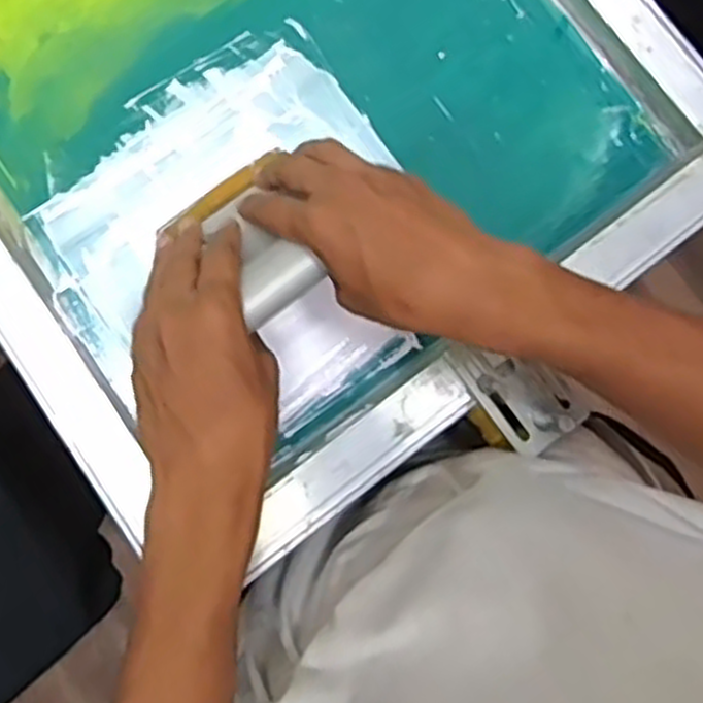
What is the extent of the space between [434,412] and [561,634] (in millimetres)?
194

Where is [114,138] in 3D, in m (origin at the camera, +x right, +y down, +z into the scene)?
(-0.156, -0.140, 0.515)

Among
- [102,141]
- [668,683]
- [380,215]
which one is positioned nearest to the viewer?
[668,683]

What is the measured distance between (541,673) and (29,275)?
1.160ft

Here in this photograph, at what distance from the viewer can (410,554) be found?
1.421 ft

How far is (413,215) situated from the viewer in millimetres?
405

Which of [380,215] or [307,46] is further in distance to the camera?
[307,46]

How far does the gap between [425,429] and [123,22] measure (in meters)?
0.325

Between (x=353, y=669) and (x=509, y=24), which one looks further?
(x=509, y=24)

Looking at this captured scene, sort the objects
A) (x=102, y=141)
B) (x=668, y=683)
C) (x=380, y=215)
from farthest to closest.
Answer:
1. (x=102, y=141)
2. (x=380, y=215)
3. (x=668, y=683)

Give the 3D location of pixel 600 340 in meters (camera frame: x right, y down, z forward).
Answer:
(0.109, -0.010, 0.400)

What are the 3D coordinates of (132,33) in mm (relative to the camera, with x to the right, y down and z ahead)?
(-146, -212, 511)

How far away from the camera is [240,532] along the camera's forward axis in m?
0.390

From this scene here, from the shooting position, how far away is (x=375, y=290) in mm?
408

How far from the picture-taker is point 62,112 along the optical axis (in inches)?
20.01

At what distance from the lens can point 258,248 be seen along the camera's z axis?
1.527ft

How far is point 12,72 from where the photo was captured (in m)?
0.501

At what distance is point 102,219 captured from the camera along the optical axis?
1.693ft

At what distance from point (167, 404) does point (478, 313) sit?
15.2 cm

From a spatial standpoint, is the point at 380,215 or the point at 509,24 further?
the point at 509,24

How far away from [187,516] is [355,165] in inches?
7.48

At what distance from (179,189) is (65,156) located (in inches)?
3.11

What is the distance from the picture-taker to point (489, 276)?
0.398 metres
